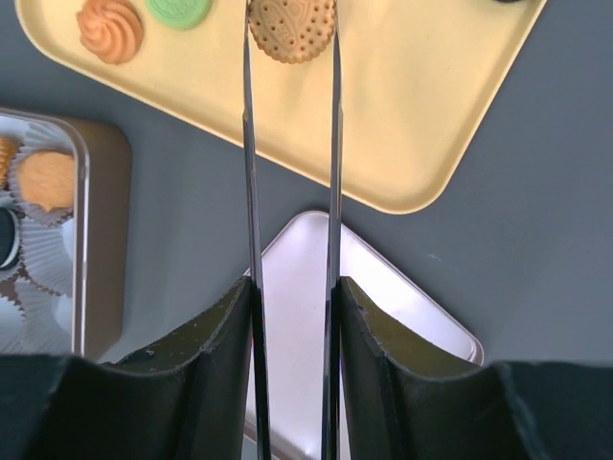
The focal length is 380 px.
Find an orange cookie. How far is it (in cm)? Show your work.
Position in the image: (292, 31)
Edges: (251, 31), (333, 31)
Span in the image = 333 − 251 = 82 px
Actual span ≈ 4.4 cm
Distance = focal length × actual span ÷ span in the image = 380 × 4.4 ÷ 82 = 20.4 cm
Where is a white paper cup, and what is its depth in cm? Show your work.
Position in the image: (48, 263)
Edges: (45, 226), (48, 290)
Span in the image = √((48 − 45)² + (290 − 226)²) = 64 px
Actual span ≈ 4.5 cm
Distance = focal length × actual span ÷ span in the image = 380 × 4.5 ÷ 64 = 26.7 cm
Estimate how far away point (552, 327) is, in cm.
28.7
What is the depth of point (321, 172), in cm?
26.5
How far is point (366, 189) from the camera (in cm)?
26.7
